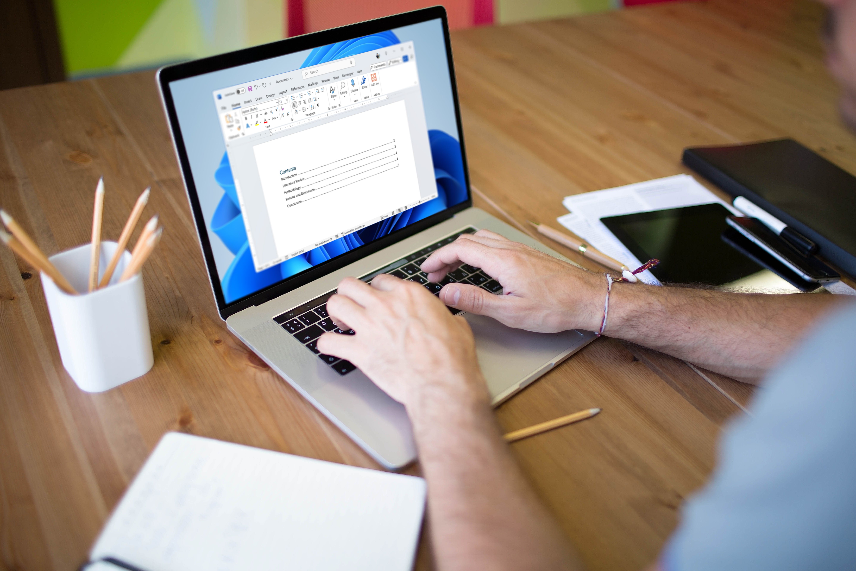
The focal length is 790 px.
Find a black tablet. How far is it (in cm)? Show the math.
Pixel: (684, 244)
Endpoints: (602, 218), (763, 268)
Size in pixels = sqrt((763 - 602)^2 + (268 - 218)^2) = 169 px
True size: about 18.0 cm
Distance from the camera = focal length * true size / size in pixels = 790 * 18.0 / 169 = 84.1 cm
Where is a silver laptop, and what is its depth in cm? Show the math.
Pixel: (339, 202)
Endpoints: (274, 44), (414, 455)
Size in pixels = sqrt((414 - 274)^2 + (455 - 44)^2) = 434 px
True size: about 38.1 cm
Distance from the camera = focal length * true size / size in pixels = 790 * 38.1 / 434 = 69.4 cm
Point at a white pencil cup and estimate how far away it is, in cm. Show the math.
Pixel: (99, 322)
Endpoints: (79, 248), (116, 385)
Size in pixels = sqrt((116 - 79)^2 + (385 - 248)^2) = 142 px
True size: about 10.9 cm
Distance from the camera = focal length * true size / size in pixels = 790 * 10.9 / 142 = 60.6 cm
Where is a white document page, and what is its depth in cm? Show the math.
Pixel: (627, 205)
Endpoints: (564, 226), (708, 190)
Size in pixels = sqrt((708 - 564)^2 + (226 - 190)^2) = 148 px
True size: about 17.4 cm
Distance from the camera = focal length * true size / size in pixels = 790 * 17.4 / 148 = 92.9 cm
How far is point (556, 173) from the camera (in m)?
0.986
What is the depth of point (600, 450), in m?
0.629
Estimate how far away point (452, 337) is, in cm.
63.4
